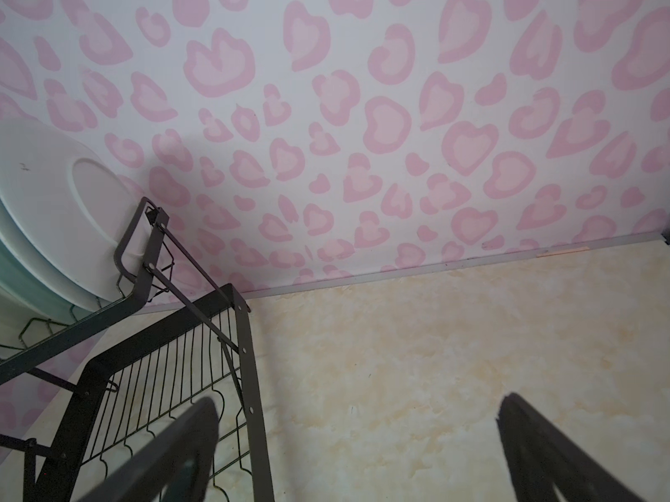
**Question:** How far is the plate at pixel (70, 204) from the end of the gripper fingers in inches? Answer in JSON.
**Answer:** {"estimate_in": 12.4}

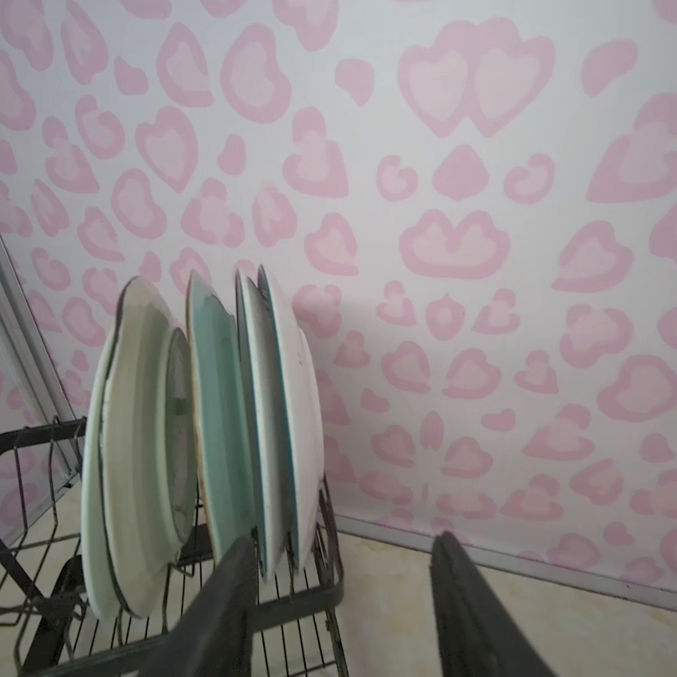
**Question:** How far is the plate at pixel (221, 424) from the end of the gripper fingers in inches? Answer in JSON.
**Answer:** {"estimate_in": 4.1}

